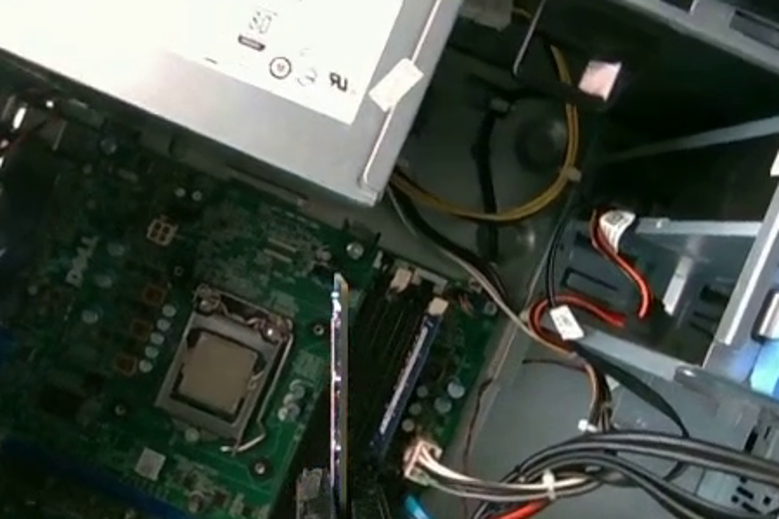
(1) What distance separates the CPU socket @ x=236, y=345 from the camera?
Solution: 33.5 cm.
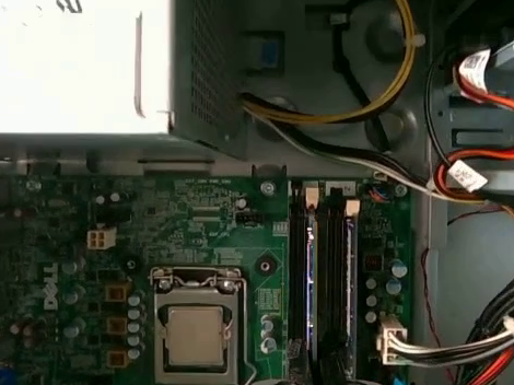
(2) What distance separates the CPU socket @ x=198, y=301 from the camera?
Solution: 23.6 cm.
